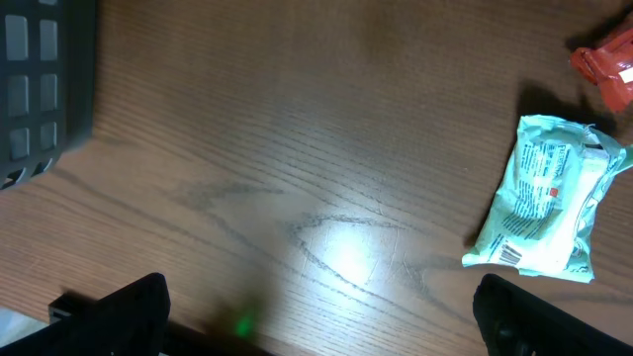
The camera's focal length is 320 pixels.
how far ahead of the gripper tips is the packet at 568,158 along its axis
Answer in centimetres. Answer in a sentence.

Projected onto the approach axis, the distance from the fingertips to the packet at 568,158 comes to 10.9 cm.

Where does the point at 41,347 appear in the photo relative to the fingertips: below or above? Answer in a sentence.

The point at 41,347 appears below the fingertips in the photo.

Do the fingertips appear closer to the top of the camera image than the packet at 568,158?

No.

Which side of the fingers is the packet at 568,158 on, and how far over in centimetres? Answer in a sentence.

The lateral move that lines the hand up with the packet at 568,158 is 15.3 cm to the right.

